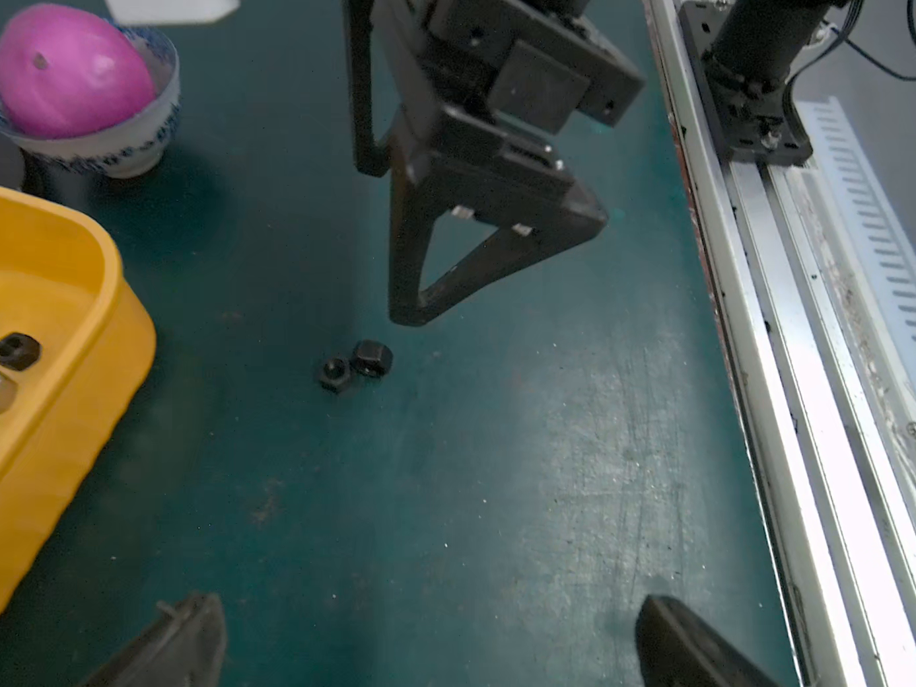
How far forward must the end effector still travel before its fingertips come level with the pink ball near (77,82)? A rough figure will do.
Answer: Roughly 0.22 meters.
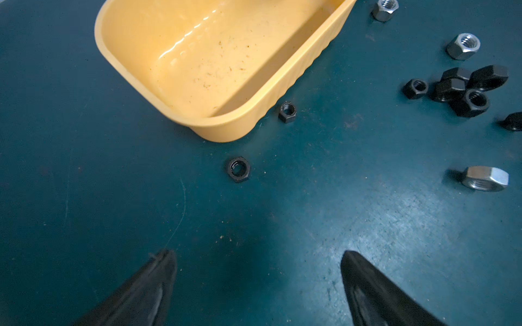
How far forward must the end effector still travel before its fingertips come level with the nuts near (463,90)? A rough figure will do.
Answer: Roughly 0.12 meters.
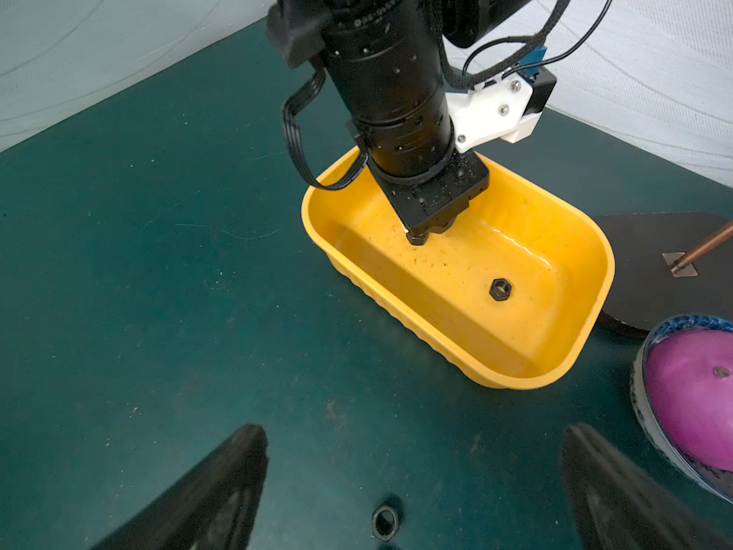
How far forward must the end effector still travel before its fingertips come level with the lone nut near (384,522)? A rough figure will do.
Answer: Roughly 0.06 meters.
